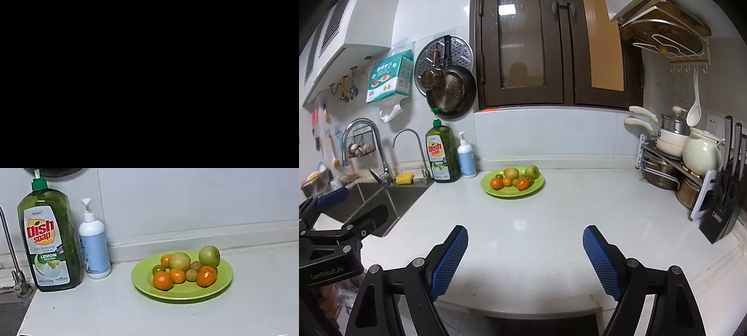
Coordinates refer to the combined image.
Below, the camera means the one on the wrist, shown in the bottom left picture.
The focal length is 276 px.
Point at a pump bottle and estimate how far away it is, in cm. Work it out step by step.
Position in the image: (94, 247)
Opposite edges: (80, 240), (107, 236)
Size in the image = √((107 - 80)² + (240 - 236)²) = 27 px
True size ≈ 6.1 cm
Depth = focal length · true size / size in the image = 276 · 6.1 / 27 = 62.4 cm
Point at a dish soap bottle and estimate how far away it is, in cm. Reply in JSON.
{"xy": [50, 242], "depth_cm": 54.4}
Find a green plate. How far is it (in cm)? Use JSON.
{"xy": [219, 286], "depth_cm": 53.4}
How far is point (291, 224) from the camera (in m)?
0.738
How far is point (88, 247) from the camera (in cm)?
59.9
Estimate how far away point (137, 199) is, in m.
0.664
